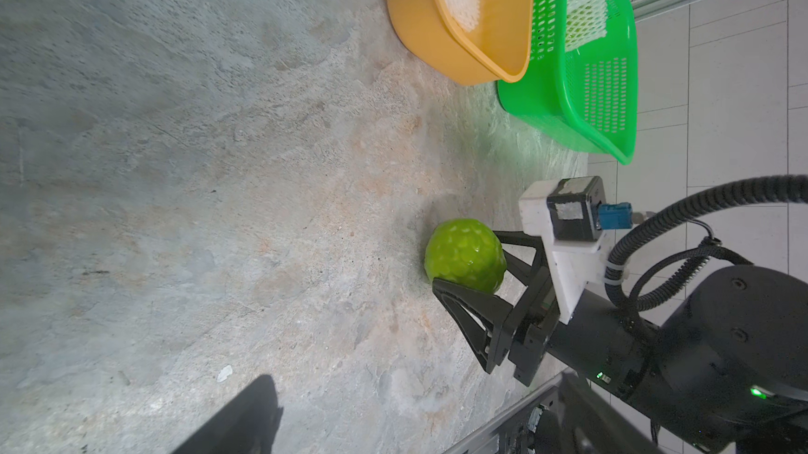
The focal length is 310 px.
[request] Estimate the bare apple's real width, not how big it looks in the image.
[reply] 7.1 cm
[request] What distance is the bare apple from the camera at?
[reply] 26.6 cm
